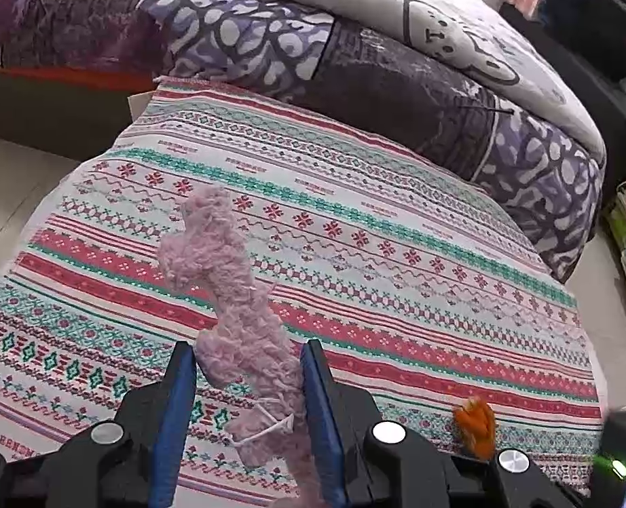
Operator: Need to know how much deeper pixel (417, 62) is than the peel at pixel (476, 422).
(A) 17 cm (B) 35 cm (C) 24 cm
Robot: C
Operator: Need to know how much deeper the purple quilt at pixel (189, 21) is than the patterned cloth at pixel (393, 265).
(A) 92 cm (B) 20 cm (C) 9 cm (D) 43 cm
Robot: C
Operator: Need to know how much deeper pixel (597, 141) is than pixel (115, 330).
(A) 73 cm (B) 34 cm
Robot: B
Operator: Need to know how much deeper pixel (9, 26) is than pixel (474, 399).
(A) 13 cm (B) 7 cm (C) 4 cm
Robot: A
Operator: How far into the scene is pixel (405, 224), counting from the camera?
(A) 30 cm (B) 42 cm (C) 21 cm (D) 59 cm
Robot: B
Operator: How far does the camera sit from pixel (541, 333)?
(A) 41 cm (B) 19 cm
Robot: A
